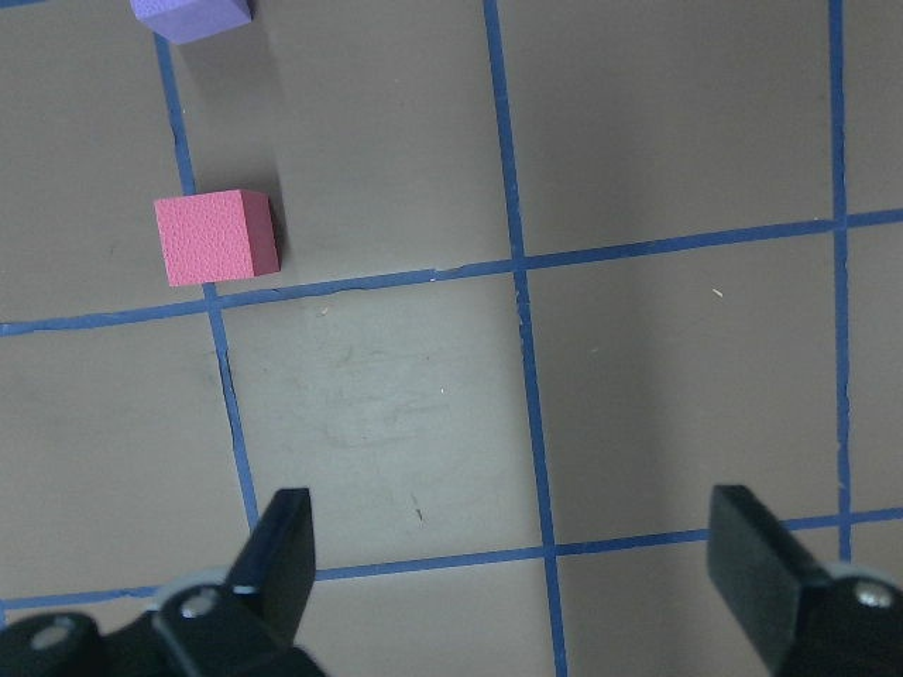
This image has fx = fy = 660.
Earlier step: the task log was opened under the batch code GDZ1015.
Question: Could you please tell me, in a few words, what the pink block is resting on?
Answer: The grey surface with blue lines

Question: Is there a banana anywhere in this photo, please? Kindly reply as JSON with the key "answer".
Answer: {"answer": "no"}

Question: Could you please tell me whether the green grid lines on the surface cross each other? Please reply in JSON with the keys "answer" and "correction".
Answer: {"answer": "yes", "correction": "The grid lines are blue, not green."}

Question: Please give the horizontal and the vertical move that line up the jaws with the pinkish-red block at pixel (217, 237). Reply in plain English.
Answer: 18.3 cm left and 4.5 cm up.

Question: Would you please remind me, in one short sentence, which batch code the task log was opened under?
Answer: The task log was opened under batch code GDZ1015.

